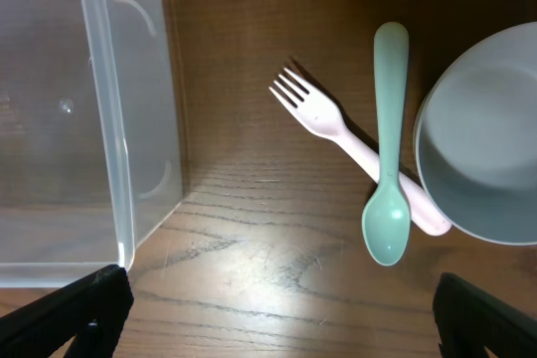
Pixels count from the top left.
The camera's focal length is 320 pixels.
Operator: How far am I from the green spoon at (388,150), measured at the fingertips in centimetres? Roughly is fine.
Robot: Approximately 16cm.
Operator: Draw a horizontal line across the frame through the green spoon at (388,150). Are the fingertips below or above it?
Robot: Below.
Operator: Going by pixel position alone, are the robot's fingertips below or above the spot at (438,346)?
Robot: Above.
